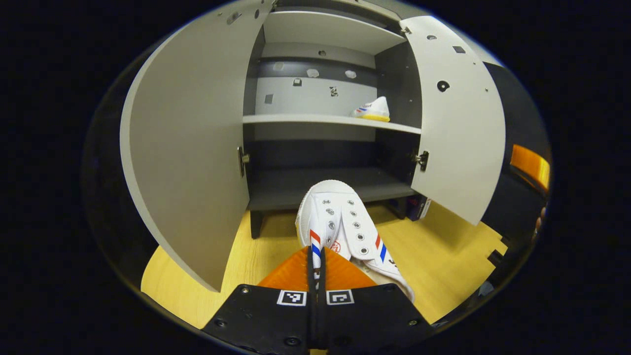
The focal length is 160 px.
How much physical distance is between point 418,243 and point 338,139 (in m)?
0.48

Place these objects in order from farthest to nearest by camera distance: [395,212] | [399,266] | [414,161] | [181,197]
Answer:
[395,212], [414,161], [399,266], [181,197]

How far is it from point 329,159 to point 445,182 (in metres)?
0.41

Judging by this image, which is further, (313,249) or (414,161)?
(414,161)

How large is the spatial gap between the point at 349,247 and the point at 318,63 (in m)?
0.66

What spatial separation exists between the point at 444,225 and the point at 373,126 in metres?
0.44

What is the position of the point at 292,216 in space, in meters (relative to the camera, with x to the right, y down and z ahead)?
(-0.069, 0.127, 0.465)

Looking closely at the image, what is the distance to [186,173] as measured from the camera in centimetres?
10.3

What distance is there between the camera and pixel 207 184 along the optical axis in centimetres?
14.3

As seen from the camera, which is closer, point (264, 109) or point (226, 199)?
point (226, 199)

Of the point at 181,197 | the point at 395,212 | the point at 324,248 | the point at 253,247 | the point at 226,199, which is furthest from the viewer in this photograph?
the point at 395,212

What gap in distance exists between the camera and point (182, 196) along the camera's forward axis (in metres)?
0.10

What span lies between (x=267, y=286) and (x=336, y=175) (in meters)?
0.44

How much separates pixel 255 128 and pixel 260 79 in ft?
0.73

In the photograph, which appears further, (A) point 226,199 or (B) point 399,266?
(B) point 399,266

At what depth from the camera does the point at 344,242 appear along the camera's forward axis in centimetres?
14.6

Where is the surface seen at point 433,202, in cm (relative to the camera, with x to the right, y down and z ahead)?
(49.8, 10.7, 52.0)

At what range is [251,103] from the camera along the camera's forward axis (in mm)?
410

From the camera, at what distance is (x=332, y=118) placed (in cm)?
28.8

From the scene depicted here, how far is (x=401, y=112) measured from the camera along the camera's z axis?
42.7 cm

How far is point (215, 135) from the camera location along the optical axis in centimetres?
15.6

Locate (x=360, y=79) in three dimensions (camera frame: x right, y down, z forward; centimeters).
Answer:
(18.3, -46.8, 49.9)

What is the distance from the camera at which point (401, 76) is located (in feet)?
1.19
